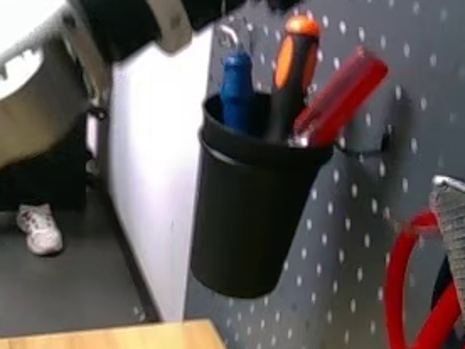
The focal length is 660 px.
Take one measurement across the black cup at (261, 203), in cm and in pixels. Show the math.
True size ≈ 13.6 cm
Opposite edges: (255, 297), (269, 97)
Size in pixels = sqrt((269 - 255)^2 + (297 - 97)^2) = 200 px
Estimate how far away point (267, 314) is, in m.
0.608
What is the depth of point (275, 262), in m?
0.431
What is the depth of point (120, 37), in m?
0.254
